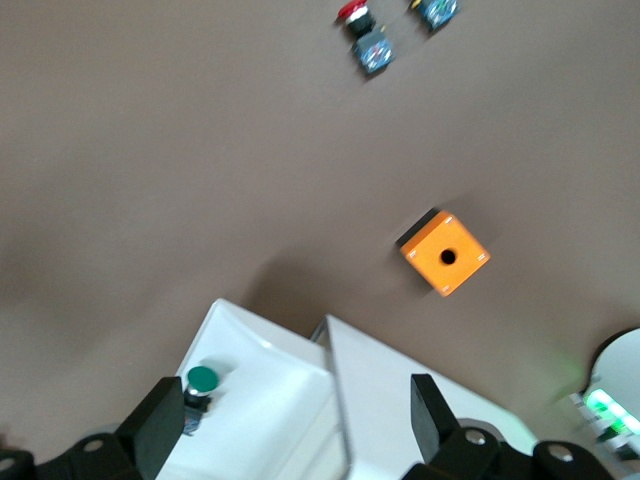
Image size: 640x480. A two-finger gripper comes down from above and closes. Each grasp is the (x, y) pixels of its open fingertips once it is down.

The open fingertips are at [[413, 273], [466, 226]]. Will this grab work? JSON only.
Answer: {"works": true}

